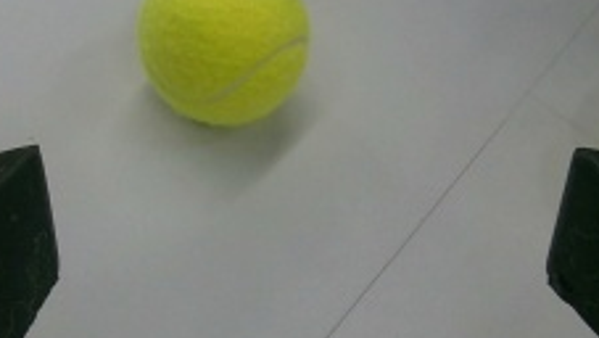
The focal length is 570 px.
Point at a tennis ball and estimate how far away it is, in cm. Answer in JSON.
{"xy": [222, 17], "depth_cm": 19.2}
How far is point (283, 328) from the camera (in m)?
0.20
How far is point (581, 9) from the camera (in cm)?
32.0
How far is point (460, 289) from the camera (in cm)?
22.1
